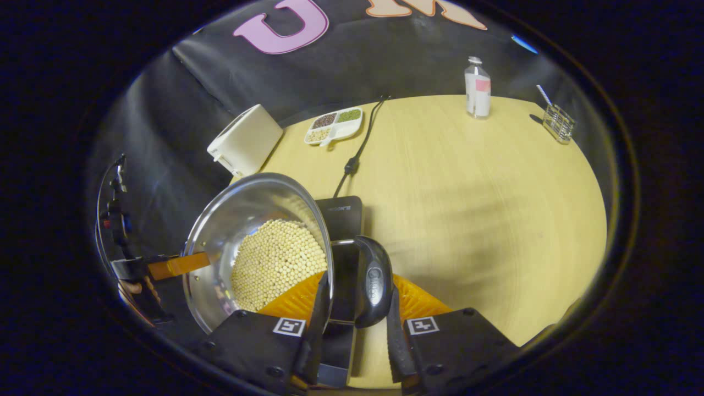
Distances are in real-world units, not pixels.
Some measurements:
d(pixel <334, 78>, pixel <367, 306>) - 0.604 metres
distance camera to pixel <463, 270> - 0.177 metres
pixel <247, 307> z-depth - 0.170 metres
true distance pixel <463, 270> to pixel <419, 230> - 0.089 metres
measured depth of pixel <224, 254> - 0.215 metres
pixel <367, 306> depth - 0.098 metres
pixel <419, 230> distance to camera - 0.230 metres
